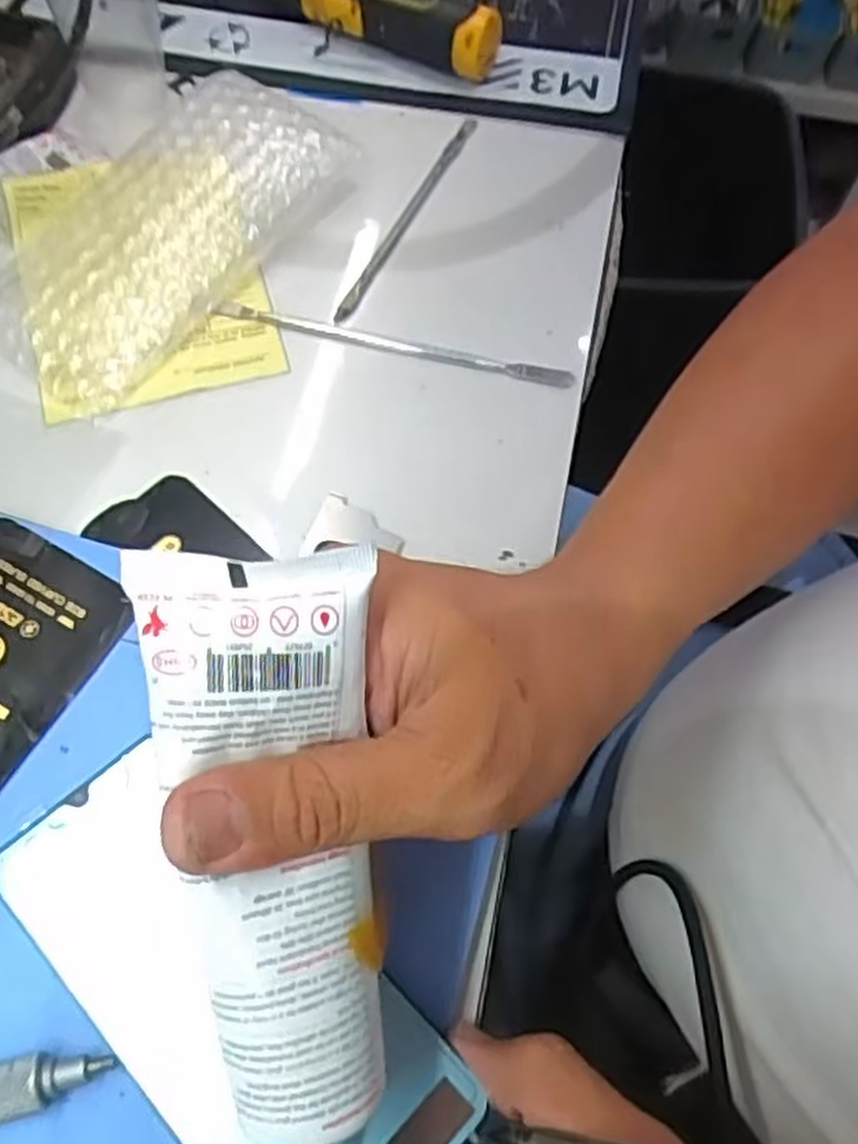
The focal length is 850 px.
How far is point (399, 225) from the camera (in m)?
0.40
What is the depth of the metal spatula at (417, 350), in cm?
36.9
